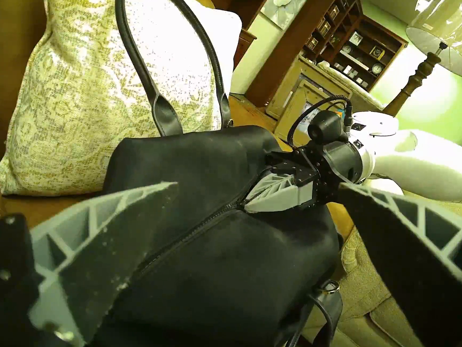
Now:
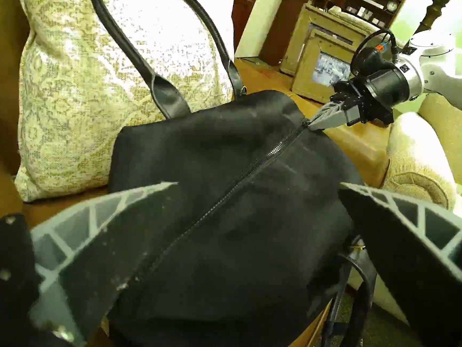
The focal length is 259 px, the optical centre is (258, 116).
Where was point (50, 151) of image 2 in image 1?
[39, 149]
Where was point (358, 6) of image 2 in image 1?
[345, 64]
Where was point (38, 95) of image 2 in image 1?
[41, 93]
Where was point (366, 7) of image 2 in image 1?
[353, 67]
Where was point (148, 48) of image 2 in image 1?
[156, 72]
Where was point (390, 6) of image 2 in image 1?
[375, 68]
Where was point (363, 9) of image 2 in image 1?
[350, 67]
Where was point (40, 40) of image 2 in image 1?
[55, 42]
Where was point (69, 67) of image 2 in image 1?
[79, 74]
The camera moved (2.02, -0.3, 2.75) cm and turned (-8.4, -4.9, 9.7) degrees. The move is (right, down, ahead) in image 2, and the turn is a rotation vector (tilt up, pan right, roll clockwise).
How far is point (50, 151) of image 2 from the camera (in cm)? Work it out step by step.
Same point in image 1: (39, 149)
Lens distortion: too large to triangulate
Depth by eye ≈ 32.7 cm
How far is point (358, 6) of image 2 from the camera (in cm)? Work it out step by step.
Same point in image 1: (345, 64)
Lens distortion: small
Without the rotation = (345, 64) rotated by (8.4, 4.9, -9.7) degrees = (361, 3)
Parallax in x = 361 - 358 = 3 px, too small to triangulate
Depth by eye ≈ 421.1 cm
